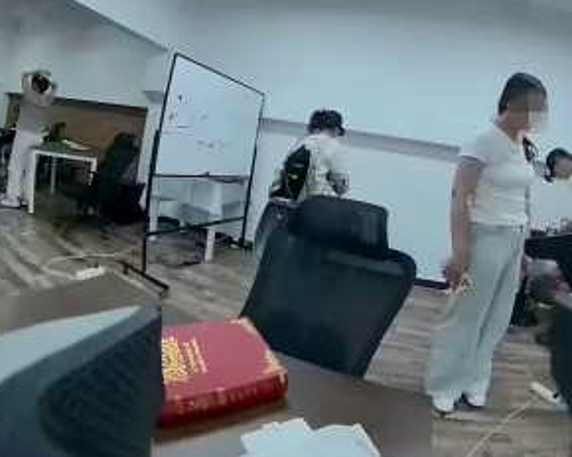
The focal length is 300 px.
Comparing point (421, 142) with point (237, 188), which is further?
point (237, 188)

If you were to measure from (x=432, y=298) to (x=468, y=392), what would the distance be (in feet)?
4.641

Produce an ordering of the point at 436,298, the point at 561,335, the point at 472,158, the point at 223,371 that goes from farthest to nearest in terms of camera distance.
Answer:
the point at 436,298
the point at 472,158
the point at 223,371
the point at 561,335

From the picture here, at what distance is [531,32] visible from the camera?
1.877 m

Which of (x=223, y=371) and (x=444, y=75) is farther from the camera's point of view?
(x=444, y=75)

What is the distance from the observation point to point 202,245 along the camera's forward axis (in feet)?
11.457

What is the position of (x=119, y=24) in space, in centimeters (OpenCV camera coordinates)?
(-186.6, -199.3, 259.1)

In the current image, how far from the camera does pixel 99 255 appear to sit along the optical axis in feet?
8.872

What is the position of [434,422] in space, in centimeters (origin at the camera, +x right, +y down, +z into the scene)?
(65.4, 97.9, 125.4)

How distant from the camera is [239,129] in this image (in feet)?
9.545

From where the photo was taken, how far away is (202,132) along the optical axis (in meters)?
2.504

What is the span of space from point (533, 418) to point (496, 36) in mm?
3173

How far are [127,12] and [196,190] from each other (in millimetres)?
2016

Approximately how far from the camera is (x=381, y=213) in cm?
90.6

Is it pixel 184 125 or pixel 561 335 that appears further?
pixel 184 125

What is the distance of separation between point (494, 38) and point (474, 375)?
9.656 ft

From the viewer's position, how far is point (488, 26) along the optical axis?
6.704 feet

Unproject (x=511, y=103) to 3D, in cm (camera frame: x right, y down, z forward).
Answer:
(99.0, -53.1, 99.3)

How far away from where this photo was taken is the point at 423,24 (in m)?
2.295

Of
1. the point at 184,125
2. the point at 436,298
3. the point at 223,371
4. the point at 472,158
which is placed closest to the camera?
the point at 223,371

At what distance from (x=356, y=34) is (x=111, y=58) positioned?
3.609 meters

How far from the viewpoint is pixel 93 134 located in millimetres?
4207

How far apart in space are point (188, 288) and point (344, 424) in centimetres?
223.8
